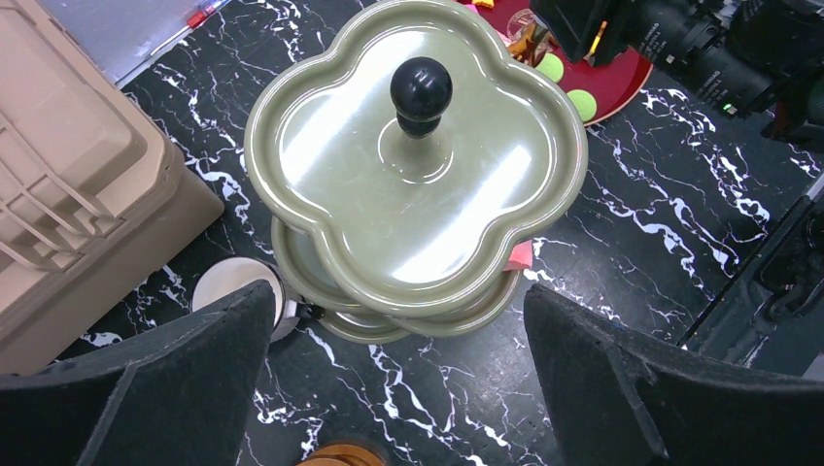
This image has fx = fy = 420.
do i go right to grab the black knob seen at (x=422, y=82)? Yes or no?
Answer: Yes.
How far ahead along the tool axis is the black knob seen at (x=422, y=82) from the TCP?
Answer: About 9.1 centimetres.
